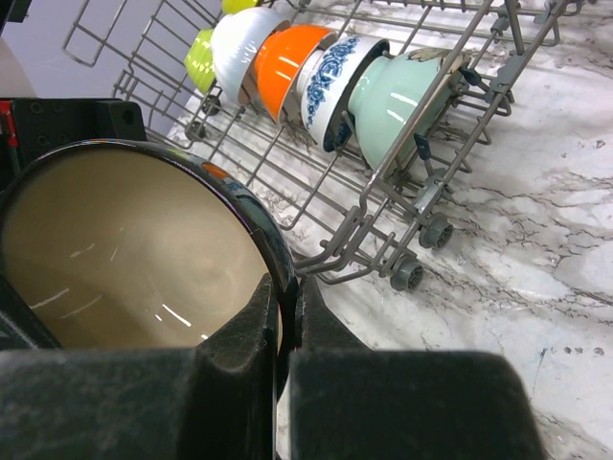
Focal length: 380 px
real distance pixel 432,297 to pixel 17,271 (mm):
312
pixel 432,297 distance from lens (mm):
351
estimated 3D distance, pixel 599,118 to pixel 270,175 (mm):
370
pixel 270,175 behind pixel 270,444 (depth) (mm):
455
